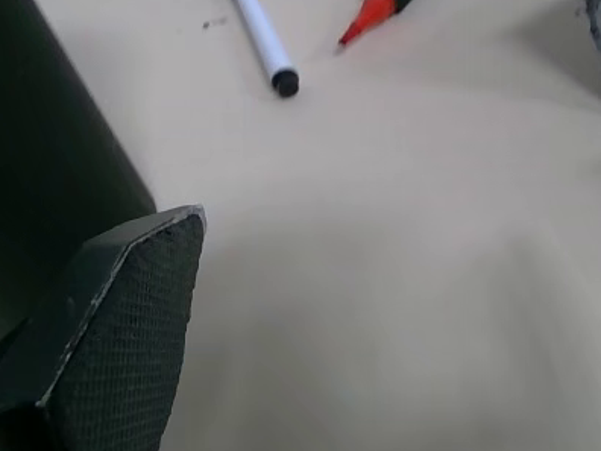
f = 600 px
<question>Pick the nearer of the spot at pixel [322, 348] and the spot at pixel [252, 11].</question>
<answer>spot at pixel [322, 348]</answer>
<question>Which is nearer in depth, the spot at pixel [263, 102] or the spot at pixel [167, 254]?</question>
<answer>spot at pixel [167, 254]</answer>
<question>Quick one: depth of the spot at pixel [500, 28] (mm)? Digits only.</question>
<answer>198</answer>
